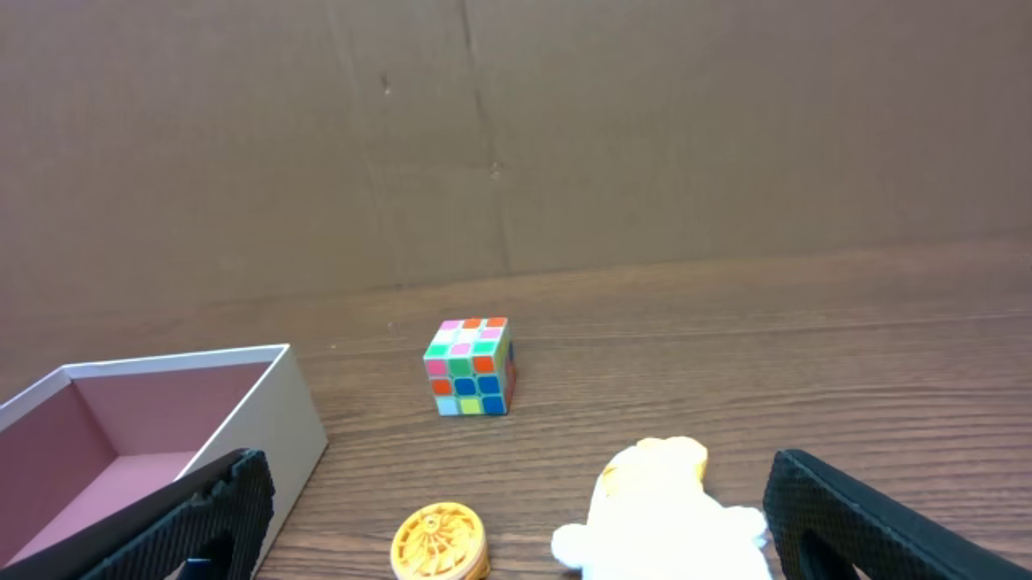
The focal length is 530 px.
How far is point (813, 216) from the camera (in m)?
0.56
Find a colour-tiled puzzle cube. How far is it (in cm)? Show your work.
Pixel: (468, 360)
Opposite edges: (466, 319), (472, 414)
Size in the image = √((472 - 466)² + (414 - 319)²) = 95 px
Real size ≈ 7.5 cm
Depth = focal length × real size / size in the image = 530 × 7.5 / 95 = 41.8 cm
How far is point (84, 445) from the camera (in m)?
0.40
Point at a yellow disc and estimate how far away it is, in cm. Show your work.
Pixel: (439, 548)
Opposite edges: (394, 541), (486, 541)
Size in the image = 486 - 394 = 92 px
Real size ≈ 5.1 cm
Depth = focal length × real size / size in the image = 530 × 5.1 / 92 = 29.4 cm
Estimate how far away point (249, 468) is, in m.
0.09
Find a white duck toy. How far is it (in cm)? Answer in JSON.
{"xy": [661, 534], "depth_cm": 21.2}
